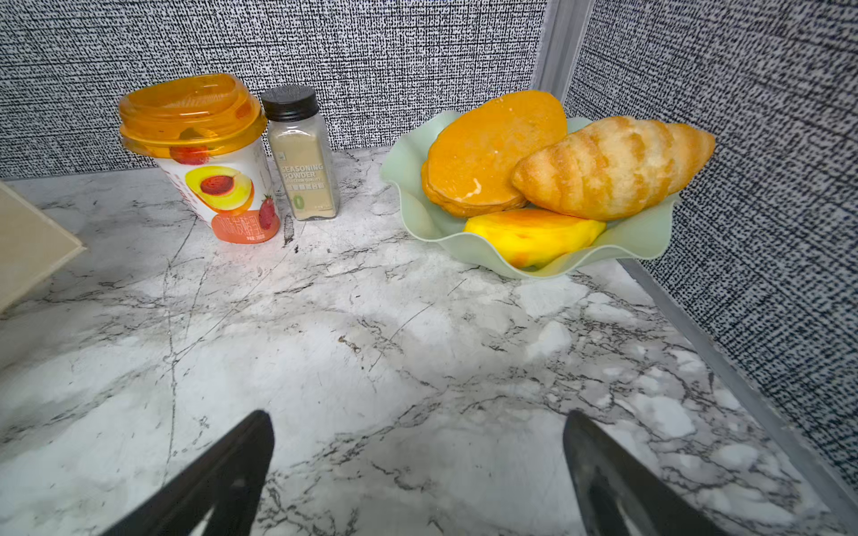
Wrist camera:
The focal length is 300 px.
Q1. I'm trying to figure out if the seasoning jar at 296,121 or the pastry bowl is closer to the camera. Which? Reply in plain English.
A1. Comparing the seasoning jar at 296,121 with the pastry bowl, the nearer to the camera is the pastry bowl.

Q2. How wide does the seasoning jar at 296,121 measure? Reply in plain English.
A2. A gripper closing on the seasoning jar at 296,121 needs an opening of about 4.7 centimetres.

